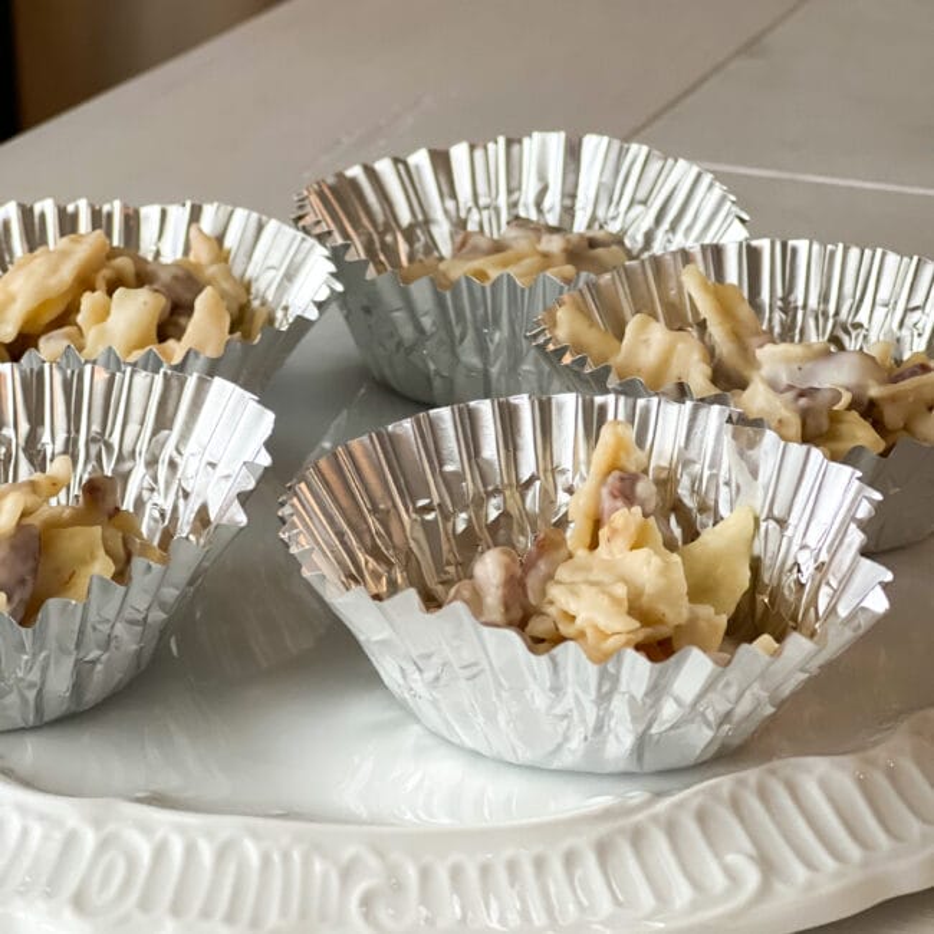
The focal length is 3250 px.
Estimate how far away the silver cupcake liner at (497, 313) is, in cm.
58.2
